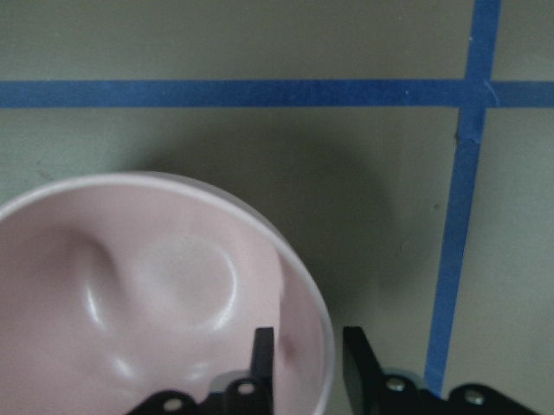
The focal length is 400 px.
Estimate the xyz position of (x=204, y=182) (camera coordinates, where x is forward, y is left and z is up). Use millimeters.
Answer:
(165, 30, 11)

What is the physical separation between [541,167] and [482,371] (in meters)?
0.10

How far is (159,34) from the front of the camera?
0.15 m

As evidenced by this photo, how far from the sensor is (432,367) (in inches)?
7.68

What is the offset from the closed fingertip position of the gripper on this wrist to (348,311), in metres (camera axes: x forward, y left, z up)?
(0.024, -0.020, 0.010)

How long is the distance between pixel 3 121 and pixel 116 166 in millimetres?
46

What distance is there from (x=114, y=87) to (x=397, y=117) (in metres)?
0.11

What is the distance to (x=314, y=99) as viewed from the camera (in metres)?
0.15

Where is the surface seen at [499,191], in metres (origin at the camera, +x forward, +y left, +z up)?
(0.167, -0.092, 0.007)

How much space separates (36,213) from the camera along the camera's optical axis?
0.397 feet

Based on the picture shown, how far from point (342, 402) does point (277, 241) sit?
0.415 ft

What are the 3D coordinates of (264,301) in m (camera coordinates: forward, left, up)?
(0.164, 0.006, -0.038)

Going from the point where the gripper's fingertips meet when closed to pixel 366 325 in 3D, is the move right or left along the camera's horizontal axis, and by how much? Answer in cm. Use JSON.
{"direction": "right", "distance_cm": 2.9}

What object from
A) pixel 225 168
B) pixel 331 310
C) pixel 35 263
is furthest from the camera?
pixel 331 310

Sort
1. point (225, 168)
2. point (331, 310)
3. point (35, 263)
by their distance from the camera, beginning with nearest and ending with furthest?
point (35, 263)
point (225, 168)
point (331, 310)

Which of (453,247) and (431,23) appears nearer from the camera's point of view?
(431,23)

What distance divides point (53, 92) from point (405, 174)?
5.59 inches

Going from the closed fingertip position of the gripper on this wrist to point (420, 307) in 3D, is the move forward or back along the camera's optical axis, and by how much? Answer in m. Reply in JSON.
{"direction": "forward", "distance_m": 0.024}

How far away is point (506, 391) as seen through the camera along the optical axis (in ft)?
0.66

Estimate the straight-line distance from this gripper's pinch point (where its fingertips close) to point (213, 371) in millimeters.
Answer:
43

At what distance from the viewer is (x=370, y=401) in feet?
0.37

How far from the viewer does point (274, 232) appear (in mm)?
129

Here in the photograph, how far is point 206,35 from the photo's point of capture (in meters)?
0.15

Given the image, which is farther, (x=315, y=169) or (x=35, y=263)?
(x=315, y=169)

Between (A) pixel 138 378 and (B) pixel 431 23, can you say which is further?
(A) pixel 138 378

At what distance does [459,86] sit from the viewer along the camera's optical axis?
0.505ft

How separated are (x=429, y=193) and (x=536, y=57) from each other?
6.3 centimetres
